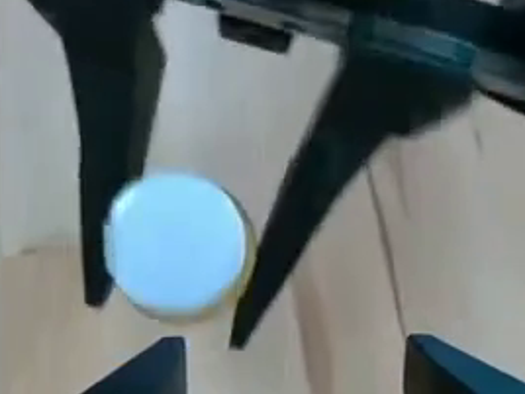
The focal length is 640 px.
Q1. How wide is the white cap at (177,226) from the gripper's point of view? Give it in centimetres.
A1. ~2.7 cm

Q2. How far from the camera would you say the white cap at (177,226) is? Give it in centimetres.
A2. ~12.1 cm

